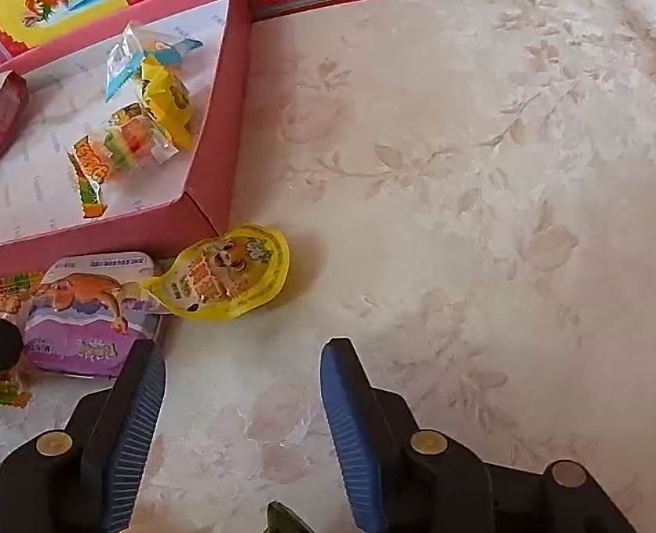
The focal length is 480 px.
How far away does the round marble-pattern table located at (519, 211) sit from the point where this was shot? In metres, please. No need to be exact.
0.15 m
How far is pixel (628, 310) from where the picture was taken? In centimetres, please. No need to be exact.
13 cm
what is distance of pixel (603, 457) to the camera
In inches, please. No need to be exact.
4 in
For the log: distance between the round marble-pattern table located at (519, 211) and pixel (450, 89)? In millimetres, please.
68 mm
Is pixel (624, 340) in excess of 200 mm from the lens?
No
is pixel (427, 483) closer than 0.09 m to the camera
Yes
